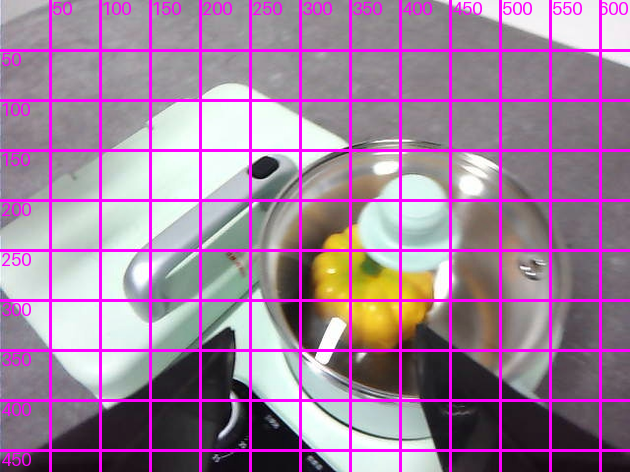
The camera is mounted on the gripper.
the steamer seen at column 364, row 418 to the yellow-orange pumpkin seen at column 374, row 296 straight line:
2.7 in
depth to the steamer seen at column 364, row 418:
9.6 in
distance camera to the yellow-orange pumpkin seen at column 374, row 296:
10.5 in
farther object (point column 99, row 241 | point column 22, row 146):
point column 22, row 146
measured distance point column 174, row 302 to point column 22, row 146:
14.4 in
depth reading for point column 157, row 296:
10.6 in
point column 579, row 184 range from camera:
17.3 in
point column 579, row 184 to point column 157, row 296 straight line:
15.8 in
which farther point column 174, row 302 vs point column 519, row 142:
point column 519, row 142
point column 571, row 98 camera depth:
20.1 in
